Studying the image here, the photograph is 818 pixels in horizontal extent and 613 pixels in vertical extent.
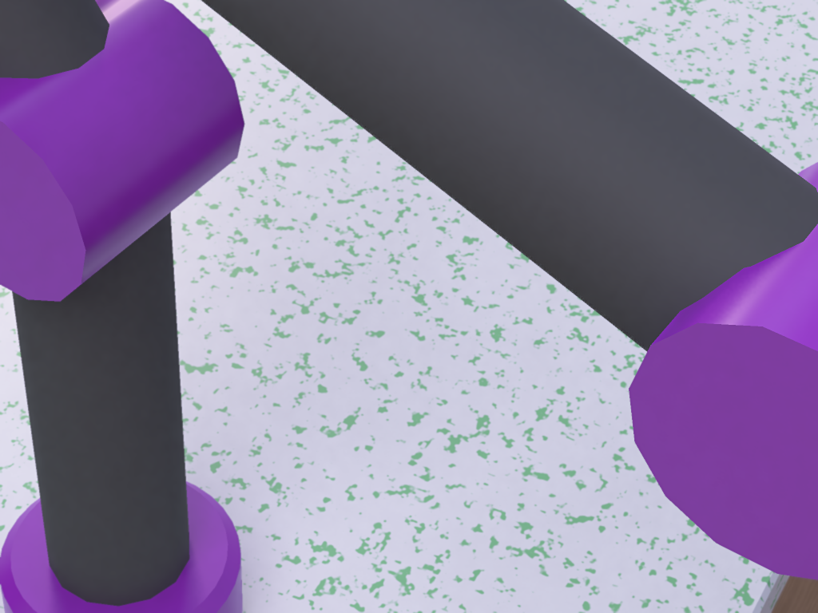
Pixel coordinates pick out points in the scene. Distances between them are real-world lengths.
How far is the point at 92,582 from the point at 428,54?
271 millimetres

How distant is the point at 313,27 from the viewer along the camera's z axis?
36.8 centimetres

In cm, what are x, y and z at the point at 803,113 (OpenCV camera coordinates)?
(17.2, -8.4, 83.6)

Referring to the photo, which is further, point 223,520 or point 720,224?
point 223,520

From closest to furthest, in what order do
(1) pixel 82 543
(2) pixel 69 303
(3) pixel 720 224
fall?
(3) pixel 720 224 → (2) pixel 69 303 → (1) pixel 82 543

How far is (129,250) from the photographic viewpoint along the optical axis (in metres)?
0.490

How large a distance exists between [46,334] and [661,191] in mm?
216

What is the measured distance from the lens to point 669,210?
346mm

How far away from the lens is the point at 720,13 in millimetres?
891

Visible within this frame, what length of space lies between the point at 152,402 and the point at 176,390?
13mm

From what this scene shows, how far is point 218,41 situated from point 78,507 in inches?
13.92

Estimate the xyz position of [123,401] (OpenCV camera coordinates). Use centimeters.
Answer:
(-7.8, 2.6, 52.4)

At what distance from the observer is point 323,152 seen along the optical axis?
80.3 cm

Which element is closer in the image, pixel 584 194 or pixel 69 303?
pixel 584 194

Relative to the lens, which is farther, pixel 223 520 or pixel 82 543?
pixel 223 520

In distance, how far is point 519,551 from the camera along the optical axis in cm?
64.9

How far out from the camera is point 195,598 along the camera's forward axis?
585mm

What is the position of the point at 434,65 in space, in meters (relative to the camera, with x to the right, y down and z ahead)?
(0.005, -0.045, 0.359)

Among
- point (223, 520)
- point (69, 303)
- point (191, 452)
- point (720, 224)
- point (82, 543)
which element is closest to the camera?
point (720, 224)

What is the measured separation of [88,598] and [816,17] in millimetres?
477

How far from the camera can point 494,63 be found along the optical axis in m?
0.356

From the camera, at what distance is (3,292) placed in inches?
28.83

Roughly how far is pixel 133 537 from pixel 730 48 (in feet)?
1.393
